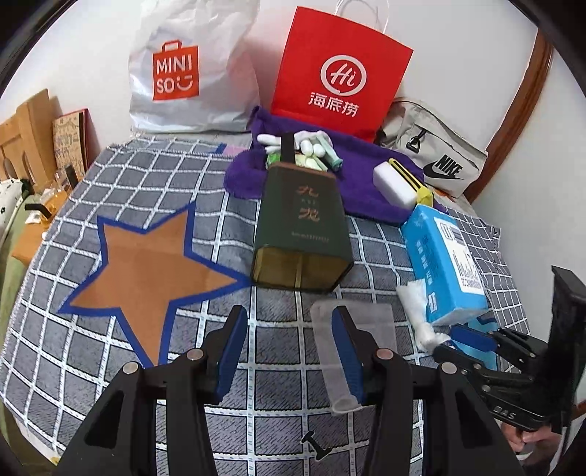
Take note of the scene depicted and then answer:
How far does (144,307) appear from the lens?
0.164 meters

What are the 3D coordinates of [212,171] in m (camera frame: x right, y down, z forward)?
(-0.106, -0.116, 0.285)

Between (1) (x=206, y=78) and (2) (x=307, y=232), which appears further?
(1) (x=206, y=78)

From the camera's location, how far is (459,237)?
253 mm

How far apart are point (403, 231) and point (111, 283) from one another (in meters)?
0.373

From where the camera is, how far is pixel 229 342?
0.084 m

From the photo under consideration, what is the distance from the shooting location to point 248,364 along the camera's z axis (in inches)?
6.36

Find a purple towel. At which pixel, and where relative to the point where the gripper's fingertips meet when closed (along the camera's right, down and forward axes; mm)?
[366,182], offset (135, -160, 232)

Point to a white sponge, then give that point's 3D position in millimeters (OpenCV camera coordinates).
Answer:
(394,185), at (159, -105, 304)

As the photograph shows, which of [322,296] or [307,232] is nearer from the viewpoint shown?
[307,232]

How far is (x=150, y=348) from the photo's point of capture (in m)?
0.146

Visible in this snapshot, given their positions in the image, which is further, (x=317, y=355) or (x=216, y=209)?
(x=216, y=209)

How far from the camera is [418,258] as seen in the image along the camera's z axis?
26.3 centimetres

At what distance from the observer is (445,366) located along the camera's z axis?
0.062m

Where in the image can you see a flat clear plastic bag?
(370, 322)

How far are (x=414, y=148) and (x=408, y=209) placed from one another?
0.230m

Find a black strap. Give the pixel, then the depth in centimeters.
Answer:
(288, 150), 30.4 centimeters

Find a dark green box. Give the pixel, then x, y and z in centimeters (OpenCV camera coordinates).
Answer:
[300,227], at (0.9, -2.1, 17.7)

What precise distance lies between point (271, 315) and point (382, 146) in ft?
1.548

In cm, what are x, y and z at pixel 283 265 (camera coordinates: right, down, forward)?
(-0.5, 0.9, 18.1)

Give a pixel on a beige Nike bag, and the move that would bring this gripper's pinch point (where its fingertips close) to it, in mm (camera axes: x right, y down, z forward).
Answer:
(435, 154), offset (336, -265, 268)

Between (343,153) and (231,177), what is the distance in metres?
0.256

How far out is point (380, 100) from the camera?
338mm
